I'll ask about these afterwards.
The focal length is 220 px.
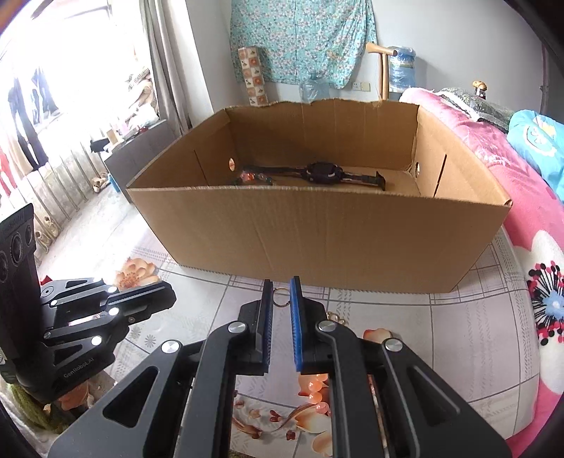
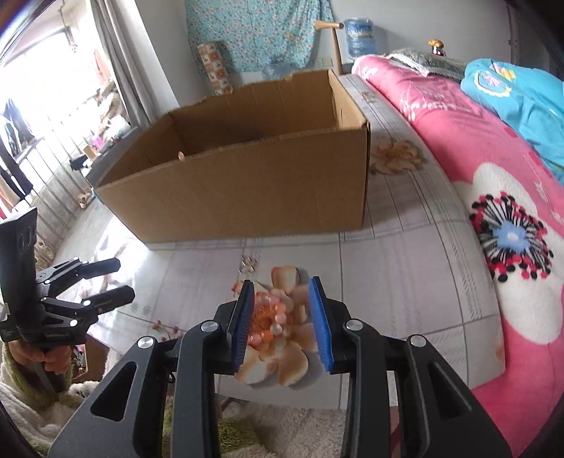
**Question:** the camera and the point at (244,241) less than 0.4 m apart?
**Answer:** yes

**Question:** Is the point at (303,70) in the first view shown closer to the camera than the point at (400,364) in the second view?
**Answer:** no

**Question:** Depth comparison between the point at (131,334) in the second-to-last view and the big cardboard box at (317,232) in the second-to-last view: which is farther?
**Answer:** the point at (131,334) in the second-to-last view

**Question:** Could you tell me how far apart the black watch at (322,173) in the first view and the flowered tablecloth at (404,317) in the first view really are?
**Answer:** ~0.214 m

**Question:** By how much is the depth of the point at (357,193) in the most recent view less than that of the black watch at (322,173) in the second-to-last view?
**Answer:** 0.126 m

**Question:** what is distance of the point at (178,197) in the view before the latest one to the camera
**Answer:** ~0.142 m

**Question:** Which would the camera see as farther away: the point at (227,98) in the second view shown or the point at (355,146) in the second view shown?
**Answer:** the point at (227,98) in the second view shown

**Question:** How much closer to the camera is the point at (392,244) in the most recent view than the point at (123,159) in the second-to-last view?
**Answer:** 0.952 m

